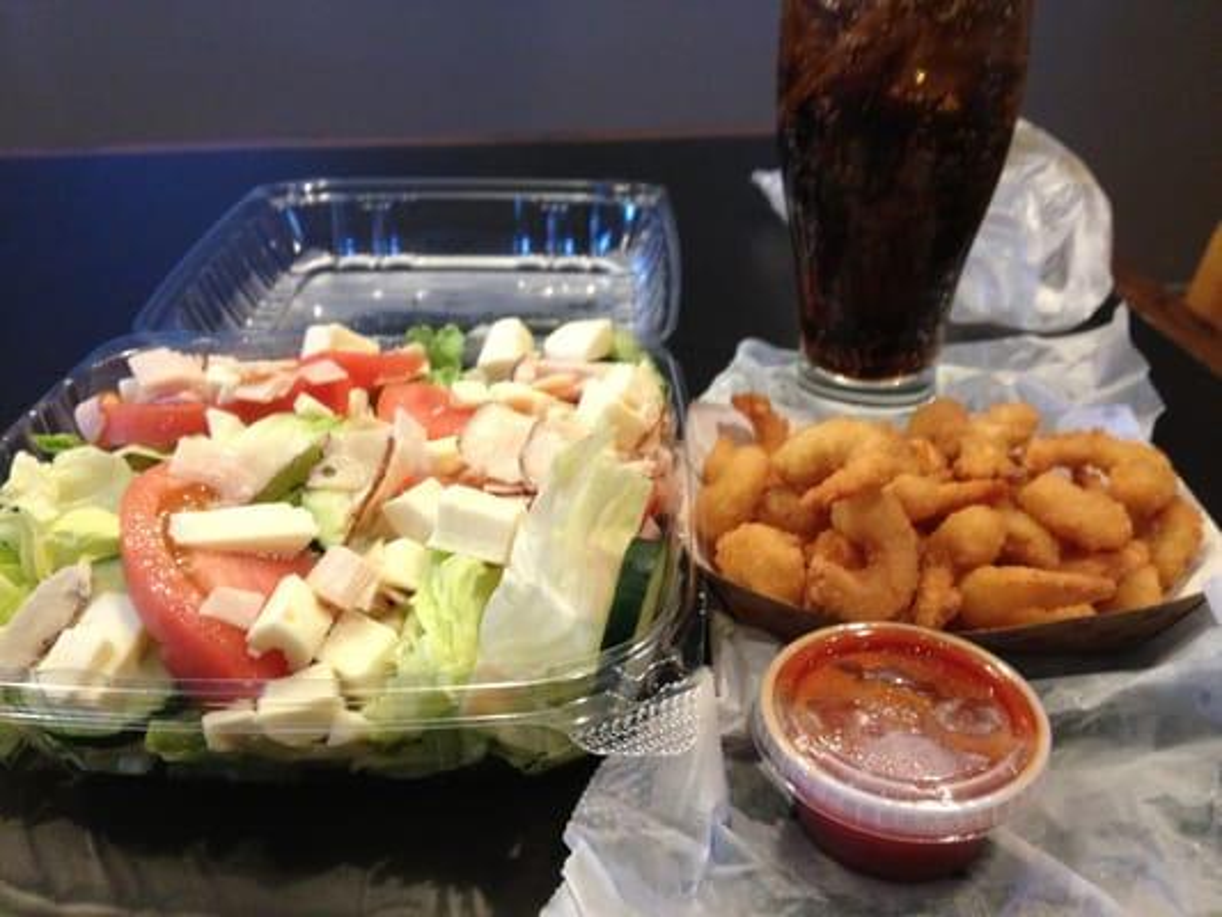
Q: Depth reading at the fried shrimp at (1023,592) in millimeters? Tell me briefly.
A: Depth: 506 mm.
Q: Let's figure out how wide the cheese cube at (246,528) is. Report lengths in millimeters. Tell me briefly.
A: Around 12 mm across.
Q: open gripper how much for the tomato wedge at (189,590) in millimeters? Tell me briefly.
A: 48 mm
Q: How long is the cheese cube at (246,528) at its longest point in millimeters? Tell me briefly.
A: Looks like 41 mm.
Q: Is the clear plastic cup at (899,746)'s width under 180 mm? (Y/N)
A: Y
